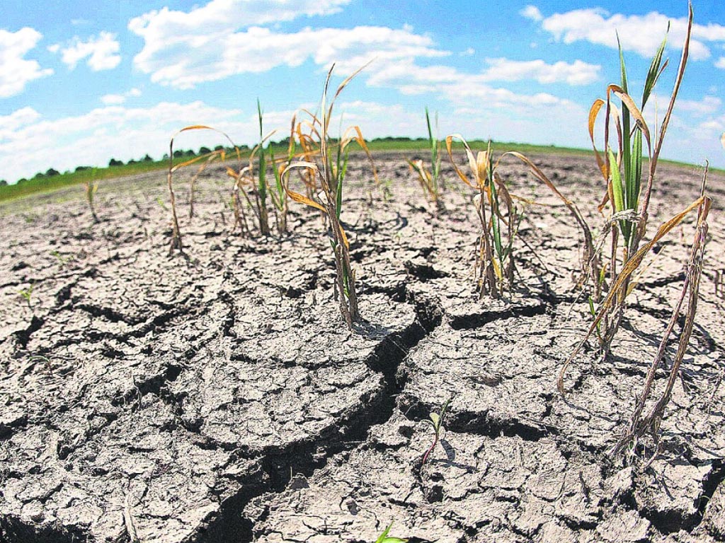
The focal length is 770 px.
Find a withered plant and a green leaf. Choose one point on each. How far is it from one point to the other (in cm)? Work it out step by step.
Withered plant: pixel (627, 197), depth ≈ 84.2 cm
Green leaf: pixel (624, 114), depth ≈ 83.0 cm
Gap across the image ≈ 8.8 cm
Depth gap = 84.2 − 83.0 = 1.2 cm
Straight-line distance = √(gap across the image² + depth gap²) = √(8.8² + 1.2²) = 8.9 cm
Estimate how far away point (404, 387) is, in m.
0.851
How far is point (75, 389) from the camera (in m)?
0.919
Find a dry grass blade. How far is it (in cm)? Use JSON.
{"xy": [683, 341], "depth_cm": 70.7}
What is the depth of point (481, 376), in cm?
85.3
